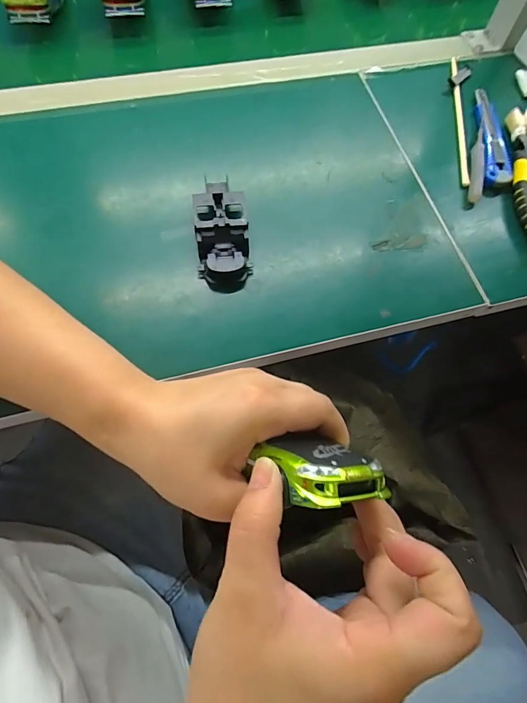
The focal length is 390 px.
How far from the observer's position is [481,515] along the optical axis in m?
0.91

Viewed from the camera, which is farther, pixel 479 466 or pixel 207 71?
pixel 479 466

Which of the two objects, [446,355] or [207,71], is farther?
[446,355]

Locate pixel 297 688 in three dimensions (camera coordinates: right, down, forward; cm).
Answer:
(1.2, 11.8, 13.8)

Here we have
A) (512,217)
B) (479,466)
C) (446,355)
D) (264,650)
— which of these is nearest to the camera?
(264,650)

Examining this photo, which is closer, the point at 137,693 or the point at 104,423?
the point at 104,423

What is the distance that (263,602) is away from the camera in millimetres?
151

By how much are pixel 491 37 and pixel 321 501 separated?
551 mm

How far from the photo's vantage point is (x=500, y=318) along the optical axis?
93.9cm

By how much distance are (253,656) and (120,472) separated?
31.1 centimetres

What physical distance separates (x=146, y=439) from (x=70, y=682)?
182 mm

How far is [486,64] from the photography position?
0.44m

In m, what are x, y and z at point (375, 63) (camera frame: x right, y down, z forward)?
(0.124, -0.319, 0.428)

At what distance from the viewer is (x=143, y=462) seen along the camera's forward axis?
20.3 centimetres

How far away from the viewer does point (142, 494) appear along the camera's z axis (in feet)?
1.35

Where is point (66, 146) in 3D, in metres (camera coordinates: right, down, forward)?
(-0.212, -0.220, 0.414)

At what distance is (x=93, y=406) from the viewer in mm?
204

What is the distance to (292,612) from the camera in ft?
0.50

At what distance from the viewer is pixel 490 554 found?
89.2cm

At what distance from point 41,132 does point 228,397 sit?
37.9 centimetres

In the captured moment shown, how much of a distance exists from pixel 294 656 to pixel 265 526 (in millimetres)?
44

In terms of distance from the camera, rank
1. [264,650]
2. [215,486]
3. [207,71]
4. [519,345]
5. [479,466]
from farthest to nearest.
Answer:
[479,466]
[519,345]
[207,71]
[215,486]
[264,650]
